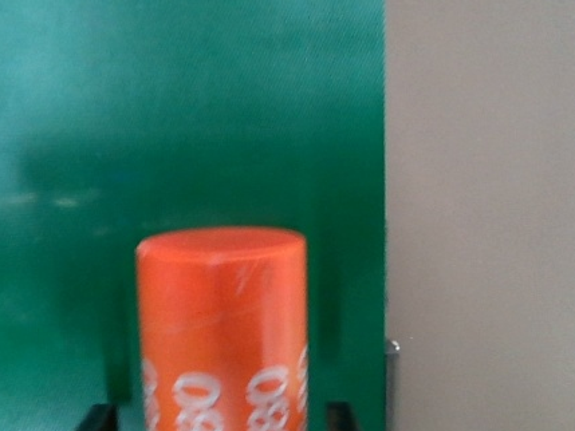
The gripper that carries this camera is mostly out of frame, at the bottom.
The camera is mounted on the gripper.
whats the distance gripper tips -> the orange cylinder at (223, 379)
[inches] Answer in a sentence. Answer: The distance from the fingertips to the orange cylinder at (223, 379) is 2.0 inches.
